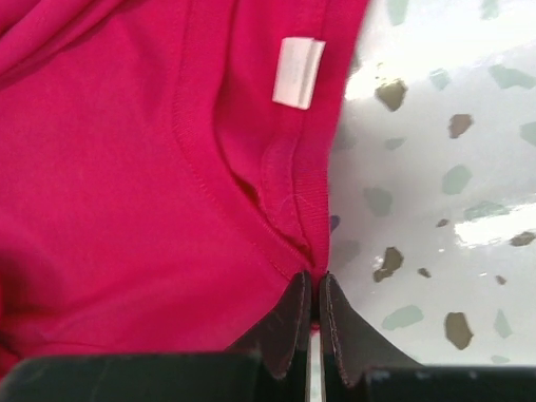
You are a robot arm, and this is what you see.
- For this image, determine the depth of the white label at pixel (295,72).
Options: 836 millimeters | 176 millimeters | 384 millimeters
- 176 millimeters
- Work out how long the white label at pixel (295,72) is.
Options: 28 millimeters | 14 millimeters
- 28 millimeters
